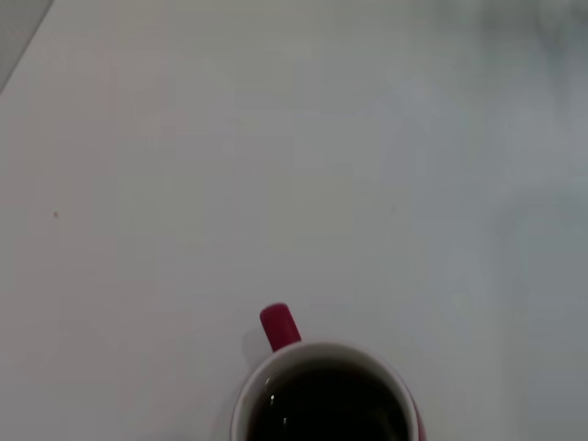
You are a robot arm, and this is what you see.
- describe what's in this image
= A mug with a red handle and a pale rim, dark inside, sits at the bottom edge of the frame on a smooth, pale, slightly reflective surface.
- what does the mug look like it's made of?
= glazed ceramic
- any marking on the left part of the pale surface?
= a tiny dark speck
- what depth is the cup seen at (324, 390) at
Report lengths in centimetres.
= 29.1
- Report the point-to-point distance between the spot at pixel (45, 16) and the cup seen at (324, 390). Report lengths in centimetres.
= 49.2
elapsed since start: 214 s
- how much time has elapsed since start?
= 214 s
